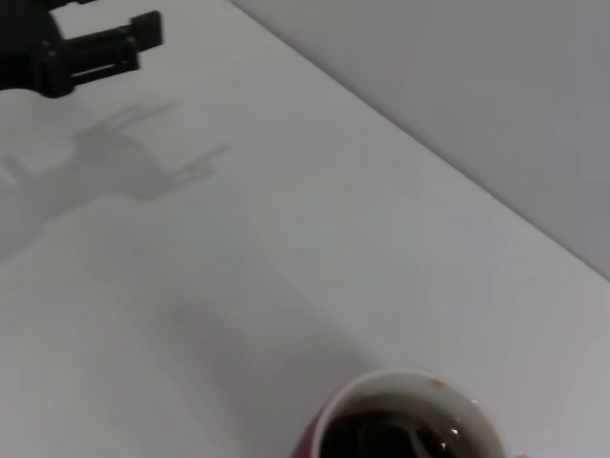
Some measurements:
Operator: I want the one farther from the camera, the surface at x=458, y=424 or the surface at x=216, y=282.
Robot: the surface at x=216, y=282
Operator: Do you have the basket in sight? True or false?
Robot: false
